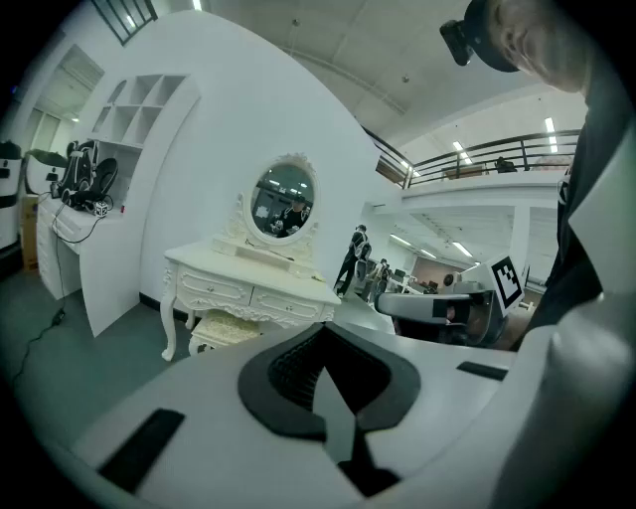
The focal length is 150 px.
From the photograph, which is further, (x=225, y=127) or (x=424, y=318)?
(x=225, y=127)

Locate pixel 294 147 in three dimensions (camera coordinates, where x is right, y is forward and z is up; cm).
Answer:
(-18.7, 101.6, 79.6)

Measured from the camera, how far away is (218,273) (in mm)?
646

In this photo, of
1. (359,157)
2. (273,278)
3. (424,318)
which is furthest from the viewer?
(359,157)

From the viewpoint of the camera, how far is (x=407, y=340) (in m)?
0.074

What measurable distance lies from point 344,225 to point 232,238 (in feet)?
2.912

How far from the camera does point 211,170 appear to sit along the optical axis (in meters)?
0.884

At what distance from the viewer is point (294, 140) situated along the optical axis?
1.004 metres

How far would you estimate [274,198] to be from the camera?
1.080m

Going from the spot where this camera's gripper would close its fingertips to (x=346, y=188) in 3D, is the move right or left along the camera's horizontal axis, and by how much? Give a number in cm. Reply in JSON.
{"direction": "right", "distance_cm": 22.0}

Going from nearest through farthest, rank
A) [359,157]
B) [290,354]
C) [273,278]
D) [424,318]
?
[290,354] < [424,318] < [273,278] < [359,157]

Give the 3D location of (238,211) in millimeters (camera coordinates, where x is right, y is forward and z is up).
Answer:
(-579, 983, 286)

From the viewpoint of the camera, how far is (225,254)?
0.888 m

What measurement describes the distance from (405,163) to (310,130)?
3482mm

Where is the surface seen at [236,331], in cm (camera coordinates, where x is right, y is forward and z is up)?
(-47.1, 73.3, -45.7)

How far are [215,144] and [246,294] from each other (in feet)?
3.643

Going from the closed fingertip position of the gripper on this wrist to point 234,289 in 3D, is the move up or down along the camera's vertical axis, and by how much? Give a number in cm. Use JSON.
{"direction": "down", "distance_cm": 14.3}

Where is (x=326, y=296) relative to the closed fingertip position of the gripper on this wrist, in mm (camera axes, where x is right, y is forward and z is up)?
(36, 758, -217)

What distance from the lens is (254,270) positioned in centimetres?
84.3

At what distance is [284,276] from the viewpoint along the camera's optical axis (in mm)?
943

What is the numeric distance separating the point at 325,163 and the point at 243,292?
108.7 centimetres

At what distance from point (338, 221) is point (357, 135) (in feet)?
2.669

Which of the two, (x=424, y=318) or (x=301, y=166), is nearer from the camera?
(x=424, y=318)

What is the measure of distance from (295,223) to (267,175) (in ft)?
1.381

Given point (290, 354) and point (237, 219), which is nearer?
point (290, 354)

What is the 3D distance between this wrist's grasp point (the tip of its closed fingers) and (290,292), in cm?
69.9

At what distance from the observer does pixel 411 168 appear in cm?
321.8
